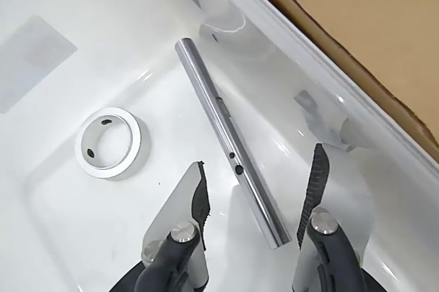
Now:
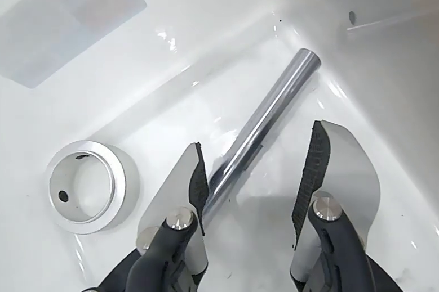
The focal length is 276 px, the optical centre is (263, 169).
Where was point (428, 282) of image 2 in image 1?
hidden
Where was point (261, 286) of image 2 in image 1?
hidden
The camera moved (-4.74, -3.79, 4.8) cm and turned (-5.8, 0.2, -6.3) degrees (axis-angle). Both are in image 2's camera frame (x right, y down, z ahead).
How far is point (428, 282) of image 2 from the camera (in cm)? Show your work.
Match in image 1: hidden, so can't triangulate
Depth by eye ≈ 12.1 cm
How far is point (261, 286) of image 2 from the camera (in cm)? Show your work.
Match in image 1: hidden, so can't triangulate
Depth by eye ≈ 13.1 cm
